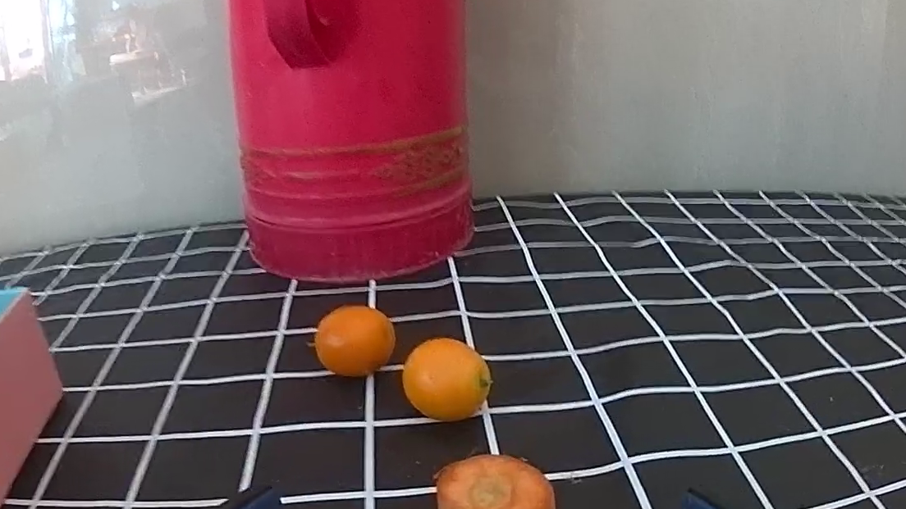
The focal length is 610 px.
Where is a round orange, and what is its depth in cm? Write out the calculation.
Position in the image: (448, 380)
Opposite edges: (409, 355), (482, 404)
Apparent size = sqrt((482 - 409)^2 + (404 - 355)^2) = 88 px
Actual size: about 3.3 cm
Depth = focal length * actual size / apparent size = 610 * 3.3 / 88 = 22.9 cm
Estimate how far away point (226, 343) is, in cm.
28.4
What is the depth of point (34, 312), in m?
0.217
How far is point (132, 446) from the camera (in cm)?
21.9
